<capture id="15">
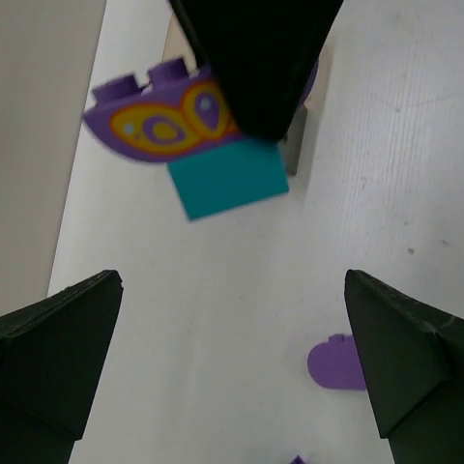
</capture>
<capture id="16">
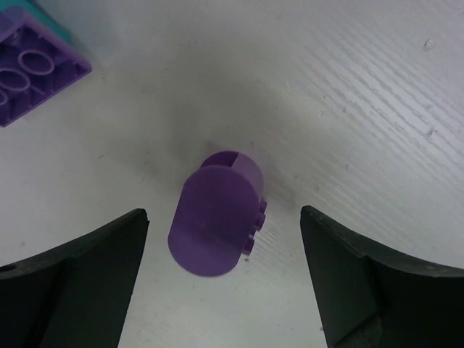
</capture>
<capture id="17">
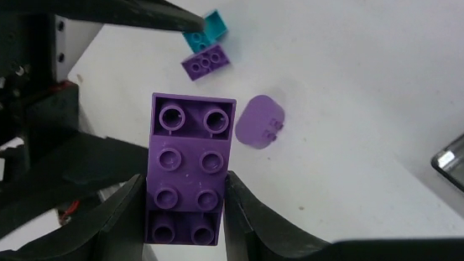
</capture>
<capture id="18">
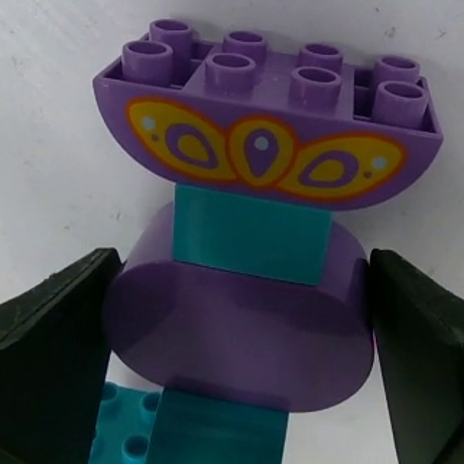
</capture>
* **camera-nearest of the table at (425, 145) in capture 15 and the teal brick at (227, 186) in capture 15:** The teal brick
